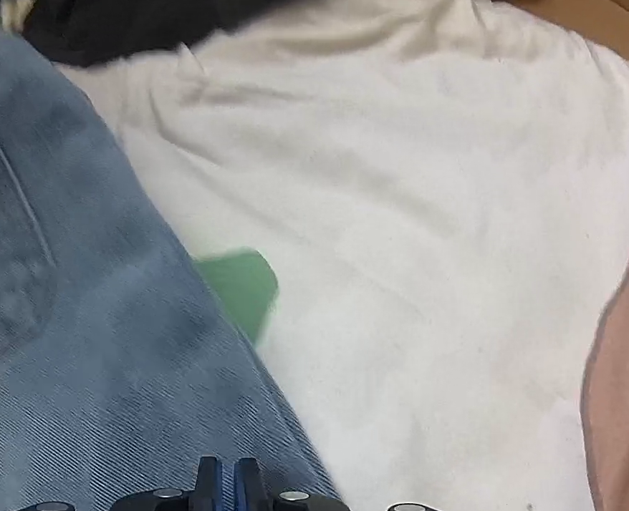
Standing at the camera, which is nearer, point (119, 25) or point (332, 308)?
point (332, 308)

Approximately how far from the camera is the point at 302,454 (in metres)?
0.156

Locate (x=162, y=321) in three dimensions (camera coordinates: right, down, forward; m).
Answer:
(-0.053, 0.023, 0.179)

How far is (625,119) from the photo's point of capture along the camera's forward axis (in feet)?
0.822

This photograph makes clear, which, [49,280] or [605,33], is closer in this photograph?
[49,280]

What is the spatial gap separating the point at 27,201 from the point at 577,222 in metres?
0.240

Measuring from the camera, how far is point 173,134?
255mm

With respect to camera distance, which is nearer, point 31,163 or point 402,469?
point 402,469

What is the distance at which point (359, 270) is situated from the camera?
0.679ft

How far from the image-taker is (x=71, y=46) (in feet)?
1.031

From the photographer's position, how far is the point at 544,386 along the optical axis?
180mm

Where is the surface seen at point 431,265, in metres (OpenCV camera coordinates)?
(0.046, 0.003, 0.206)

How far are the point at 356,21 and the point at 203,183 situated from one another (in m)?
0.142

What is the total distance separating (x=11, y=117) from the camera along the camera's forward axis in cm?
21.8

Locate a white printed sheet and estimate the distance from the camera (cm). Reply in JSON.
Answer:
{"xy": [418, 180], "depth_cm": 23.1}

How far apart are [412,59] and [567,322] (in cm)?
16.9

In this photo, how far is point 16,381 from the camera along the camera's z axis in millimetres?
168

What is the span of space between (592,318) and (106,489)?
0.643 feet
